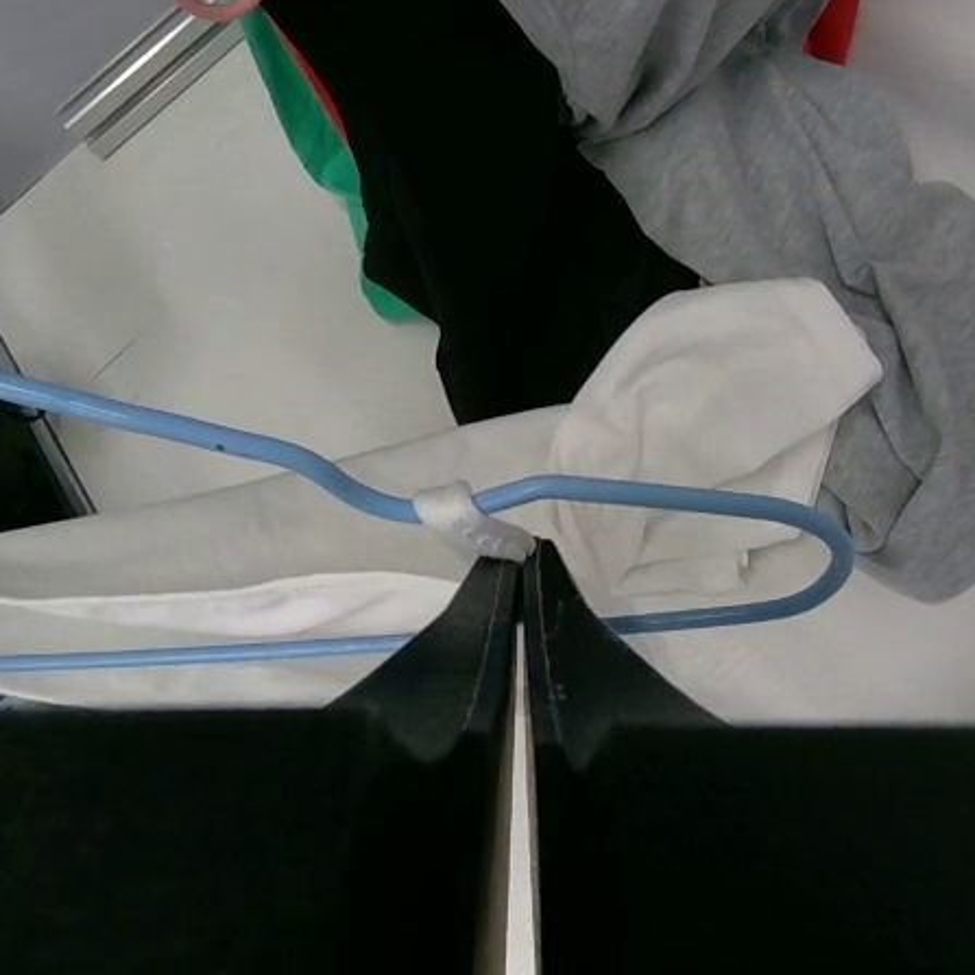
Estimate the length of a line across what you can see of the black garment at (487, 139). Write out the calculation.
Actual span ≈ 9.6 cm
Edge pixels: (370, 220), (559, 90)
Apparent span = sqrt((559 - 370)^2 + (220 - 90)^2) = 229 px
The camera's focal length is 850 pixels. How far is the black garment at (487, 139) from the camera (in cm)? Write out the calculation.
Distance = focal length * actual span / apparent span = 850 * 9.6 / 229 = 35.6 cm
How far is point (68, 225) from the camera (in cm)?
65.4
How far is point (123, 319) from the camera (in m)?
0.602
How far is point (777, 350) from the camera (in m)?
0.363
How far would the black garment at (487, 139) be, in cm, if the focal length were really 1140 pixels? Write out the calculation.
Distance = focal length * actual span / apparent span = 1140 * 9.6 / 229 = 47.8 cm
